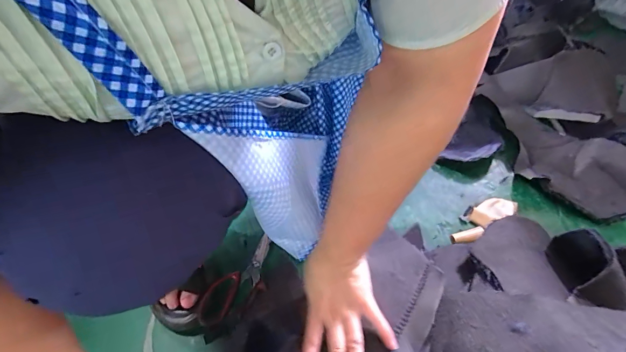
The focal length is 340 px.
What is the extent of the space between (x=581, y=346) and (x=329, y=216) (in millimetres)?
259

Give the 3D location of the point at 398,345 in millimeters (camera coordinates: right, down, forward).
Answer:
(98, 195, 384)

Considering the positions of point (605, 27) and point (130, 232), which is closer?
point (130, 232)

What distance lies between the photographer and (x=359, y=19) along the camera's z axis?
0.240 m

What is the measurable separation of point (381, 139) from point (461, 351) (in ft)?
0.773

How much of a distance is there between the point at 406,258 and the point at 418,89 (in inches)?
10.71

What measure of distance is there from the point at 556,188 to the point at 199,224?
2.222ft

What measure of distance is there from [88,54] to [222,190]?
0.143 meters

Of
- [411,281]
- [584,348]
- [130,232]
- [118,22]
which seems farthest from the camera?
[411,281]

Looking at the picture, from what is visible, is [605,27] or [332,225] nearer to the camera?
[332,225]

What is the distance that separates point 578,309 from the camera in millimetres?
351

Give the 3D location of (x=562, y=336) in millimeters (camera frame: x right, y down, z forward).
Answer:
(236, 152, 317)

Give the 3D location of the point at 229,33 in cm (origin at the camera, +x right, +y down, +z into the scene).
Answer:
(-4.7, -8.0, 18.6)

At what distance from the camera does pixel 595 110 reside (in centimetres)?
70.7

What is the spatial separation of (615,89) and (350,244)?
0.897 m

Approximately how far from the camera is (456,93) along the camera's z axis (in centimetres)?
26.3

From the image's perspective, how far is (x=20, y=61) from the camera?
0.139 meters

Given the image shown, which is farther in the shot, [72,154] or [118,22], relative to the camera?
[72,154]

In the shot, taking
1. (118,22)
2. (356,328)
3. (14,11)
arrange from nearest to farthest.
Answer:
(14,11), (118,22), (356,328)

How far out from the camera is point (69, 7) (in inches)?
5.34

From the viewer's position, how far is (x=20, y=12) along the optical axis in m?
0.130

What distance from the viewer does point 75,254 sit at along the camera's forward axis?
232 millimetres

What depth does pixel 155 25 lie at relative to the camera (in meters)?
0.160
